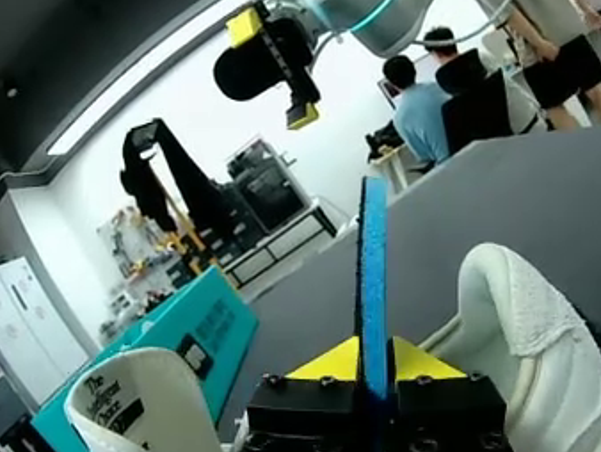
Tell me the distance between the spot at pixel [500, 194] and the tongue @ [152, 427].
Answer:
0.50 metres
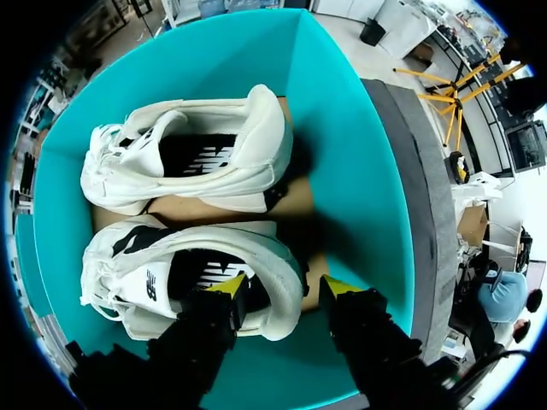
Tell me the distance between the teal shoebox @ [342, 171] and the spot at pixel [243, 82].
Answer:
0.15 metres
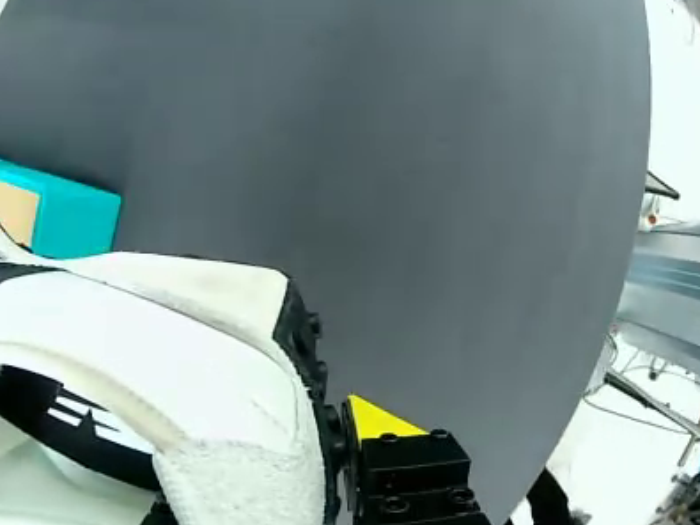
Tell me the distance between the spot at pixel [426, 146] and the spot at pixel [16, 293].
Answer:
0.38 metres
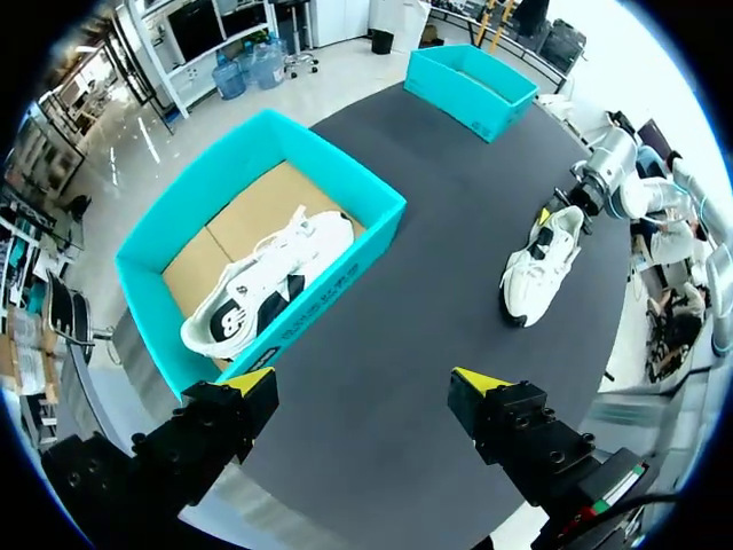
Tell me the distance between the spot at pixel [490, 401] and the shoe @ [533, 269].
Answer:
0.37 metres
